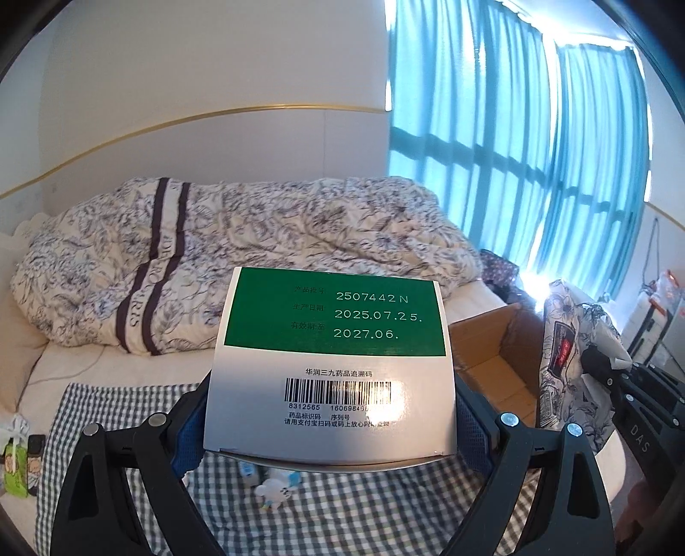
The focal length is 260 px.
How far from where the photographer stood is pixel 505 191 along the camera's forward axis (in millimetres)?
1543

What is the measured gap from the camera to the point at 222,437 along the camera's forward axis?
73mm

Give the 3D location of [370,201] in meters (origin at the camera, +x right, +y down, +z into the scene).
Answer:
(0.123, -0.295, 0.801)

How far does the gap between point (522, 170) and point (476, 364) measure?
1808 mm

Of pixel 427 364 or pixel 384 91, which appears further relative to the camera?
pixel 384 91

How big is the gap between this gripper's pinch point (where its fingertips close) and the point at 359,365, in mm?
43

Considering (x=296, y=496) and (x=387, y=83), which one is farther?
(x=387, y=83)

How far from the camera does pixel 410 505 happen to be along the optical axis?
0.897ft

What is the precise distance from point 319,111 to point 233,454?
1291 mm

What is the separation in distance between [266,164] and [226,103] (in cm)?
37.0

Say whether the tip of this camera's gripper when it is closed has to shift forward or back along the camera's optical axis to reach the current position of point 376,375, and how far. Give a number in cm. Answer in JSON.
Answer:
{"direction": "back", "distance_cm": 4.2}

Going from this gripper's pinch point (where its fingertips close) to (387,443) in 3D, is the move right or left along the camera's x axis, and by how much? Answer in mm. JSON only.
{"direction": "right", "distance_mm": 19}

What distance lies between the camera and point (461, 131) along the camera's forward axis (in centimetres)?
122.1

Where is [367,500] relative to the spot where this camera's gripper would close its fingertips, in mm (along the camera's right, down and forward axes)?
(50, 258, 157)

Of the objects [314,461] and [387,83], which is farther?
[387,83]

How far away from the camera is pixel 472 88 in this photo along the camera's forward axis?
1058 millimetres

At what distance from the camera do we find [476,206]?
155.5cm

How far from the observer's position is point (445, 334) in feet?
0.319

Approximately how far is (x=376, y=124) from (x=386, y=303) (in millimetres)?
1302

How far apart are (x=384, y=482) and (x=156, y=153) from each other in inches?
55.77

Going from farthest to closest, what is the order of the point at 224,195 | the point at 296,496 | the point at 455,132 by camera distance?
the point at 455,132 → the point at 224,195 → the point at 296,496

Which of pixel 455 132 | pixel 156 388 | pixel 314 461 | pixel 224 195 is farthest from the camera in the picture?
pixel 455 132

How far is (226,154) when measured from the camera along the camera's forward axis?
1.008 meters

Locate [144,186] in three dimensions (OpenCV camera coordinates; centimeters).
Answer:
(-64.8, -37.1, 69.0)

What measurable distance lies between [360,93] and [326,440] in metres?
1.364

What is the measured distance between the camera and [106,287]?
1.908 ft

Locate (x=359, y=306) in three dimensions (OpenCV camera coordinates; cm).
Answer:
(1.0, 0.5, 10.1)
